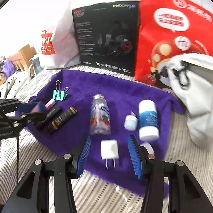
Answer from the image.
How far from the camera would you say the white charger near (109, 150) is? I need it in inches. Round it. 6 in
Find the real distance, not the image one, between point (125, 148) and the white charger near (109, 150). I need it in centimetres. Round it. 4 cm
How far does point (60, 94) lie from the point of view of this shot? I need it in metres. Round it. 0.25 m
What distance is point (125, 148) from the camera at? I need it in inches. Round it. 7 in
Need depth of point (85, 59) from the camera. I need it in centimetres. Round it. 34 cm
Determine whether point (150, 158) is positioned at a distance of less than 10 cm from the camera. Yes
